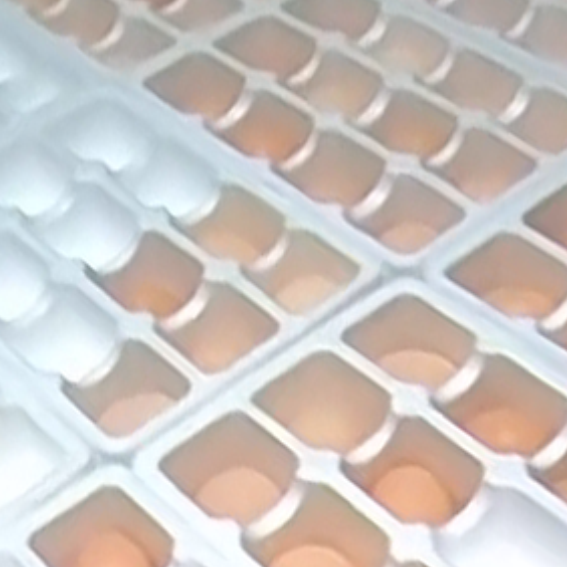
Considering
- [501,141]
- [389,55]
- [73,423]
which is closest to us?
[73,423]

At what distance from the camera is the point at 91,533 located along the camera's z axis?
25.74 inches

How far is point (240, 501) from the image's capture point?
683 millimetres

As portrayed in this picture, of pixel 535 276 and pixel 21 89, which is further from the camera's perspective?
pixel 21 89

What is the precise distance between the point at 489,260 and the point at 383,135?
133 mm

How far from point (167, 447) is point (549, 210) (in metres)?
0.252

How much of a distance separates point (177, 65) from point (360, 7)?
13.6cm

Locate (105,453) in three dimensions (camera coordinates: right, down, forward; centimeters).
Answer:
(-8.3, 7.9, 66.6)

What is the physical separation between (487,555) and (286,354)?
135 mm

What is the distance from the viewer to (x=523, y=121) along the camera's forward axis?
2.839ft

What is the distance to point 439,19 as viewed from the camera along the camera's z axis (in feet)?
3.065

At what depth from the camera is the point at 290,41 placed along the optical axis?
92.8 cm

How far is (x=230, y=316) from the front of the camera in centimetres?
74.4

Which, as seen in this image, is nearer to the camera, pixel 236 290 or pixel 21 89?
pixel 236 290

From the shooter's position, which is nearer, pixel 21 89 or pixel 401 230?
pixel 401 230

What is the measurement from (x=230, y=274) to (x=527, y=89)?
9.37 inches

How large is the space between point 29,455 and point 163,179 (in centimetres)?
21.8

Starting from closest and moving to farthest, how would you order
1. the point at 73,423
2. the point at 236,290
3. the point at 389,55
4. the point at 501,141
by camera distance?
the point at 73,423, the point at 236,290, the point at 501,141, the point at 389,55

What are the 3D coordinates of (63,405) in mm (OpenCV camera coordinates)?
(-106, 59, 688)

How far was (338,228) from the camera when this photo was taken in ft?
2.552

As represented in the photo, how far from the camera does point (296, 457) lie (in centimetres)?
66.7

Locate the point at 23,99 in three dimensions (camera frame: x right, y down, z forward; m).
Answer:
(-0.163, -0.115, 0.892)

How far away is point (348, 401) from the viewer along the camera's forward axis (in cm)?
70.2
